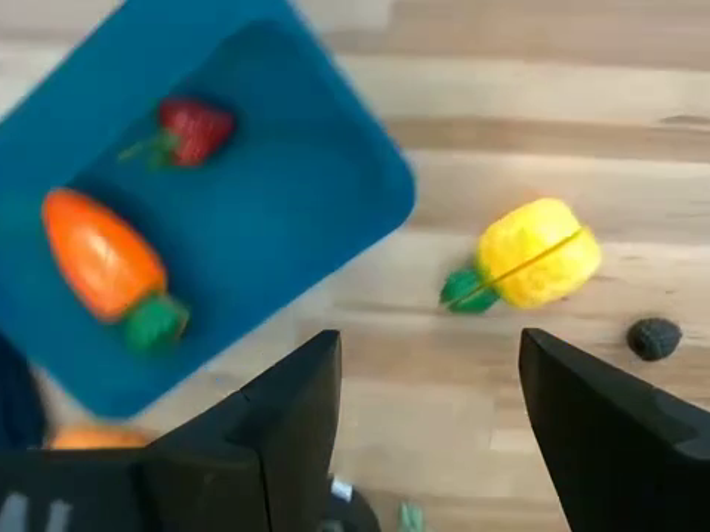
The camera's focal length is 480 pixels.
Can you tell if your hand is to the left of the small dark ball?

Yes

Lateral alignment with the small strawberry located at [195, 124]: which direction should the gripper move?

Left

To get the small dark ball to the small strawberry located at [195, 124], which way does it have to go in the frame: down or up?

Up

